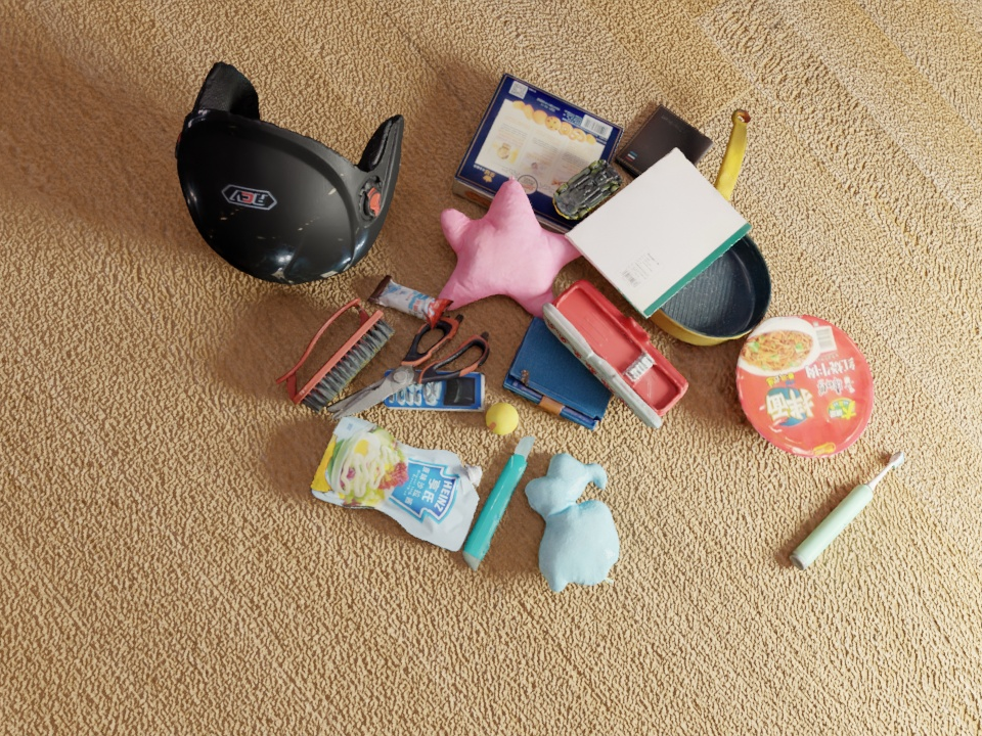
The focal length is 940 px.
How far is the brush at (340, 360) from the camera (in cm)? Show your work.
Edge pixels: (379, 310), (295, 403)
Actual span across the line of sight ≈ 15.0 cm
Apparent span = √((379 − 295)² + (403 − 310)²) = 125 px
Distance = focal length × actual span / apparent span = 940 × 15.0 / 125 = 112.8 cm
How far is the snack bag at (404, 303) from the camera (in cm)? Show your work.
Edge pixels: (375, 288), (442, 314)
Actual span across the line of sight ≈ 8.9 cm
Apparent span = √((442 − 375)² + (314 − 288)²) = 72 px
Distance = focal length × actual span / apparent span = 940 × 8.9 / 72 = 116.2 cm
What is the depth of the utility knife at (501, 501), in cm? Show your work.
Edge pixels: (531, 436), (467, 565)
Actual span across the line of sight ≈ 17.4 cm
Apparent span = √((531 − 467)² + (565 − 436)²) = 144 px
Distance = focal length × actual span / apparent span = 940 × 17.4 / 144 = 113.6 cm
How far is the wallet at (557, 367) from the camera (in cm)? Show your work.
Edge pixels: (517, 350), (610, 399)
Actual span across the line of sight ≈ 13.3 cm
Apparent span = √((610 − 517)² + (399 − 350)²) = 105 px
Distance = focal length × actual span / apparent span = 940 × 13.3 / 105 = 119.1 cm
